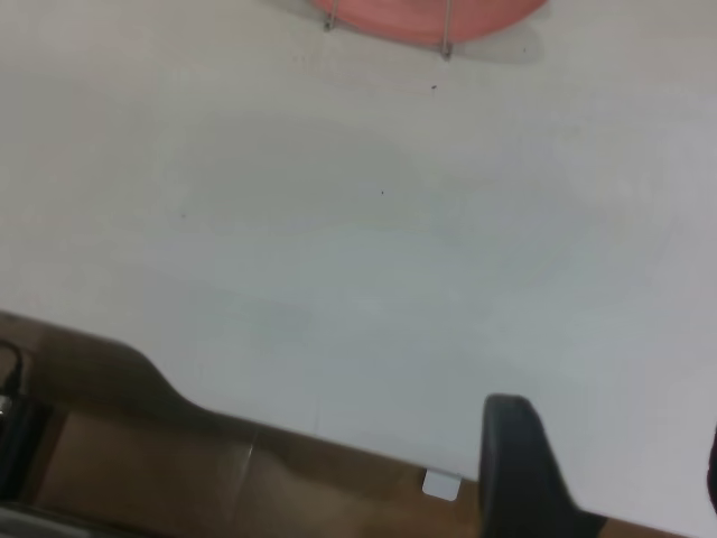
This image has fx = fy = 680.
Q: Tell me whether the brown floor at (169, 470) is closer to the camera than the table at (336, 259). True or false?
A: False.
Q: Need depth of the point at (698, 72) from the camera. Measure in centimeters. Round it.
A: Approximately 48 centimeters.
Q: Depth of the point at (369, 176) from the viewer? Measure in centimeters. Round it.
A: Approximately 45 centimeters.
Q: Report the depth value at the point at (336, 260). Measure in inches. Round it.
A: Approximately 17 inches.
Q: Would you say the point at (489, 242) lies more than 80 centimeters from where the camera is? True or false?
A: False.
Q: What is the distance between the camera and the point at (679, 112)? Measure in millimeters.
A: Approximately 468 millimeters.
